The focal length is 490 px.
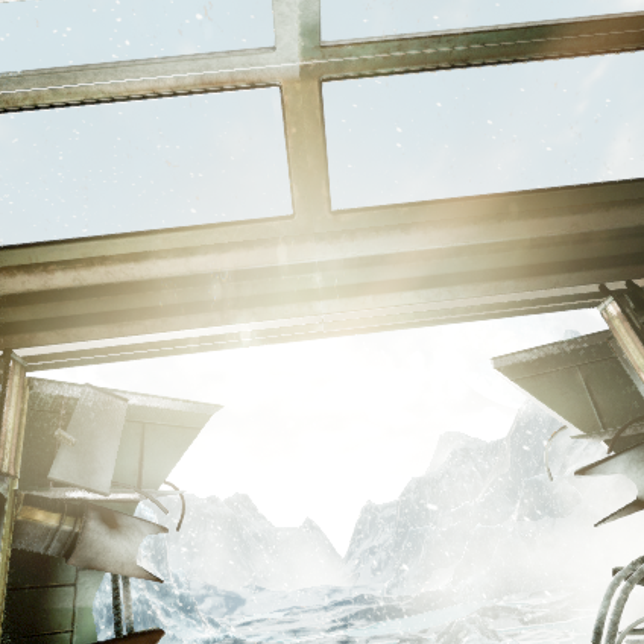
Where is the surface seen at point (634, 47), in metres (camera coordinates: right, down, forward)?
(1.48, -1.28, 2.54)

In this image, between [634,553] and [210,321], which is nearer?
[210,321]

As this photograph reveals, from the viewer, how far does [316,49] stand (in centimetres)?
237

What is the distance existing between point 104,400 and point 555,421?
71197 millimetres

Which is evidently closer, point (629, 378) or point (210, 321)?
point (210, 321)

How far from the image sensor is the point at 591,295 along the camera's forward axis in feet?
9.31

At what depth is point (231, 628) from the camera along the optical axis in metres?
34.8

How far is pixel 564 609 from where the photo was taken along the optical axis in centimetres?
2284

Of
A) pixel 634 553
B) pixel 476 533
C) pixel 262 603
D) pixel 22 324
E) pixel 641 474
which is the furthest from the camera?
pixel 262 603

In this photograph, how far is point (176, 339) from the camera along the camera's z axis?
8.80ft

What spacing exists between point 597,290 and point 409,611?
35.2m

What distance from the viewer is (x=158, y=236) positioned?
255 centimetres

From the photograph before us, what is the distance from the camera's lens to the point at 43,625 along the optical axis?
2370mm

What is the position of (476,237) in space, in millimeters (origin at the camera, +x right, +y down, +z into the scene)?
(821, -430, 2695)

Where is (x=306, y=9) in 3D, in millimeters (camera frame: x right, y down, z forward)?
(-70, -1283, 2224)

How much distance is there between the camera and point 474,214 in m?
2.66

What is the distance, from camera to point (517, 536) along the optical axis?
136 feet

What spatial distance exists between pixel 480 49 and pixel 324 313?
144 centimetres

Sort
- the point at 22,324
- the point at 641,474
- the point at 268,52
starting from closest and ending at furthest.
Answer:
the point at 268,52 → the point at 22,324 → the point at 641,474

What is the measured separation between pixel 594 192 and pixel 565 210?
165mm

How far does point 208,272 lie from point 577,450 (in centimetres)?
6175

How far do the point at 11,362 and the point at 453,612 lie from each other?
38146mm
